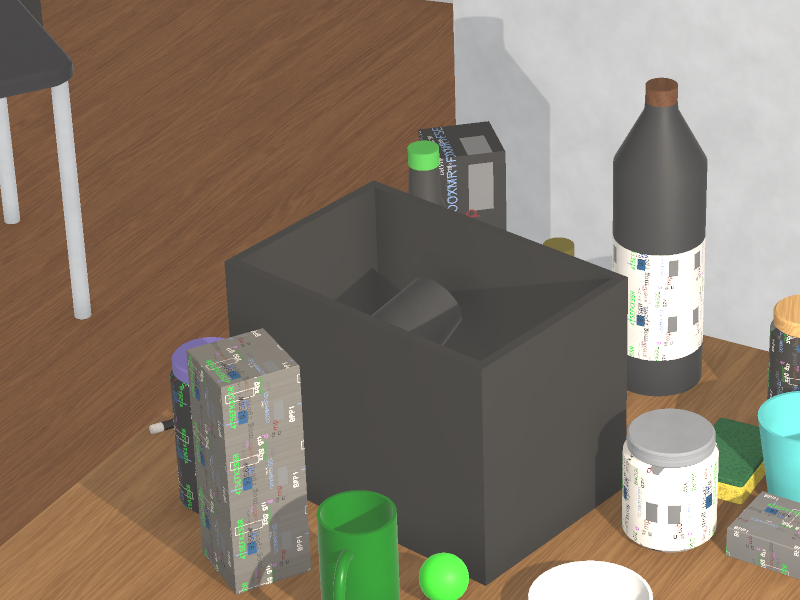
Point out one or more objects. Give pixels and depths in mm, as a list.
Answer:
- box [249,459]: 2345 mm
- jar [670,480]: 2394 mm

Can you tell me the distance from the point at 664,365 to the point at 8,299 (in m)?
2.222

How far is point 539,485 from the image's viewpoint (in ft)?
7.937

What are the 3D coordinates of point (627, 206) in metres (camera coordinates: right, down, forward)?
(0.212, -0.087, 2.579)

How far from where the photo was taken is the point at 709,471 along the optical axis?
2406 millimetres

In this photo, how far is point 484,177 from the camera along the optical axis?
8.876 feet

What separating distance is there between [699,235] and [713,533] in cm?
30.6

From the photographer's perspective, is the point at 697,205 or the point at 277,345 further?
the point at 697,205

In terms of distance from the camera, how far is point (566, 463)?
8.011 ft

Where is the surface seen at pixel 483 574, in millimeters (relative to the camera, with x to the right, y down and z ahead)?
(73, 238, 2400)

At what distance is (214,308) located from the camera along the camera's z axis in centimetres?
462.4

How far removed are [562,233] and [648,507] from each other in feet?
2.380

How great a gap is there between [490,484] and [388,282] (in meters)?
0.332

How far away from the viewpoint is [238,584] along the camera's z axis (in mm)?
2400

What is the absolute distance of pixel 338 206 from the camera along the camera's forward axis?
2.555 metres

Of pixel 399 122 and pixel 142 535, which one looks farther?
pixel 399 122

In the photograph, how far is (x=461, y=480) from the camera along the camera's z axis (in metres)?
2.369

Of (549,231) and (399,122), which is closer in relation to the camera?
(549,231)
